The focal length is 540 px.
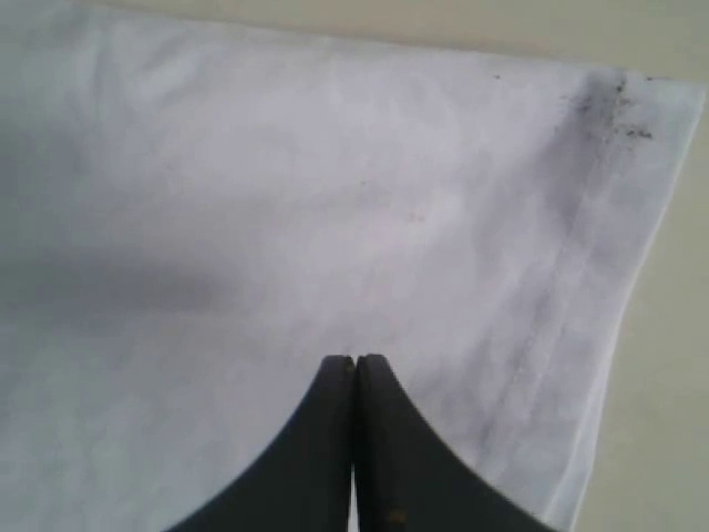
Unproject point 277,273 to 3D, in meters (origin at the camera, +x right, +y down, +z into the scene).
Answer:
(-0.025, 0.010, 0.182)

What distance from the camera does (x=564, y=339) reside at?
16.4 centimetres

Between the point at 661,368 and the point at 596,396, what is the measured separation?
0.020 meters

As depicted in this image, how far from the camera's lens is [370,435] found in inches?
3.35

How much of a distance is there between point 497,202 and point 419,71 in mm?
50

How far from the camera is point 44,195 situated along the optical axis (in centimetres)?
20.0

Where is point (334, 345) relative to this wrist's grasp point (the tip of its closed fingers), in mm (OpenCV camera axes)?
(-6, 1, 56)

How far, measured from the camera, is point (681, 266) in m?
0.159

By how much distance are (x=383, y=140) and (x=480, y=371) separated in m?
0.080

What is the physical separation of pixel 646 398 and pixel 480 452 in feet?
0.163

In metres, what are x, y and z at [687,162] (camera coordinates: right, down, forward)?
(0.099, -0.024, 0.163)

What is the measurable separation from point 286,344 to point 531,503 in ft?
0.285

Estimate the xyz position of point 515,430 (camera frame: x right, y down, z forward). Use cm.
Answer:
(4.8, 5.6, 16.4)

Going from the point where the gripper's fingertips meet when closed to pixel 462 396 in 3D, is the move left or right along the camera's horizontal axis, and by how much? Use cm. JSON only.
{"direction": "right", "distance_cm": 3.4}

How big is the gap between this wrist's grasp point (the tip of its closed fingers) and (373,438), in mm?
37

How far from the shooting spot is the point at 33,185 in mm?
201

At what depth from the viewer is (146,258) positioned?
191 mm

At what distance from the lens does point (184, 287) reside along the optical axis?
18.7 cm

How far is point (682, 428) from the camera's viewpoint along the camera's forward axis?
0.503 ft

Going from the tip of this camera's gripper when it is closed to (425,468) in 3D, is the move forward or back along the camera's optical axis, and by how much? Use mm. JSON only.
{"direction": "back", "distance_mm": 45}

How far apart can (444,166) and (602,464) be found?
0.324 ft

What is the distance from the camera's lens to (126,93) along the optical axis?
0.201 metres
